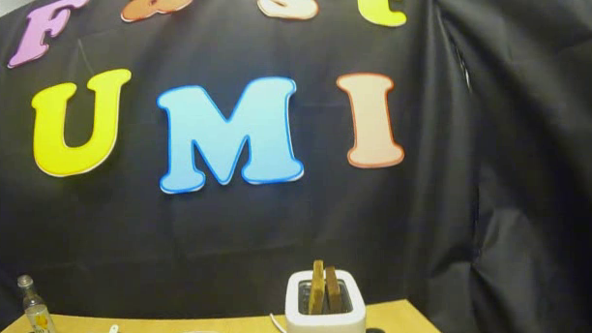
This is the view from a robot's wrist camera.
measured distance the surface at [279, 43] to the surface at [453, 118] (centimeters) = 54
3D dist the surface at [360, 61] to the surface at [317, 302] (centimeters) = 73
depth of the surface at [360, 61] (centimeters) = 83
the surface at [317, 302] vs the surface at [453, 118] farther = surface at [453, 118]
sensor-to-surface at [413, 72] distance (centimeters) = 86
